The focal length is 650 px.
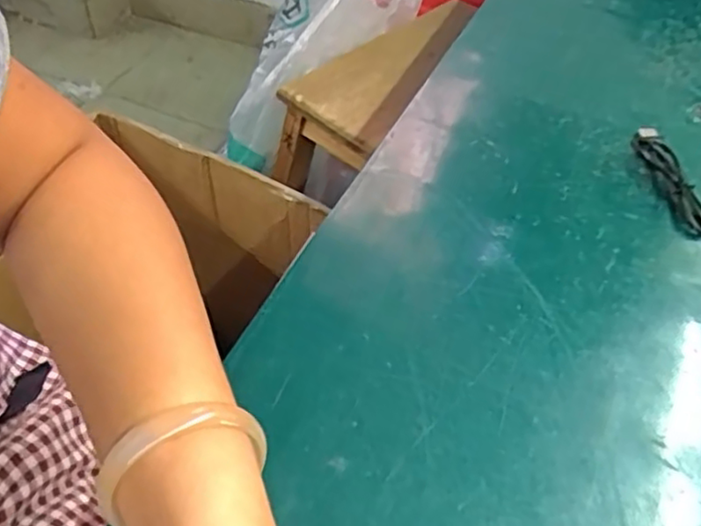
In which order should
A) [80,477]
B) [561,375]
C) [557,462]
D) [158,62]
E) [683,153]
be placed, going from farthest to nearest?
[158,62], [683,153], [80,477], [561,375], [557,462]

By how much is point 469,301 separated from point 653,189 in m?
0.166

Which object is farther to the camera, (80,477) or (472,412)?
(80,477)

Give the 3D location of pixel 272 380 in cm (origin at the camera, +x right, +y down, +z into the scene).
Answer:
(-3.8, 5.7, 31.3)

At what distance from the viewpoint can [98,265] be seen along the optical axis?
267mm

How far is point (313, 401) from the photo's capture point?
0.308m

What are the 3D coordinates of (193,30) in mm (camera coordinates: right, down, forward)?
(-435, -643, 1798)

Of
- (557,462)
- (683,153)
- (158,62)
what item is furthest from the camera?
(158,62)

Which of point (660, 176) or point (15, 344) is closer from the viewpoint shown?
point (660, 176)

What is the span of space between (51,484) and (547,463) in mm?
276

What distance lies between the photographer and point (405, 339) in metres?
0.338

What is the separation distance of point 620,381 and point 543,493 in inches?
3.14

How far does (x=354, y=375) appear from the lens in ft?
1.044

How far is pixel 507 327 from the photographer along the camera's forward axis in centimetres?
34.9

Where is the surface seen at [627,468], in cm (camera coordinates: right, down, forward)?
(12.6, 9.4, 30.4)

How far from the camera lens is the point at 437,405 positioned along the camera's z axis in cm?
31.2

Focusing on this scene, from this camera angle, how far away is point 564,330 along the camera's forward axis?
35.1 cm

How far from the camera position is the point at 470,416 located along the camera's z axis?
31.1cm

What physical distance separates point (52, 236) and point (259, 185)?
504 mm

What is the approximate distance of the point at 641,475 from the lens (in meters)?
0.302

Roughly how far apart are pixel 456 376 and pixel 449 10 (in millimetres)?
834

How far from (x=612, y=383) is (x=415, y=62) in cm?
68.5
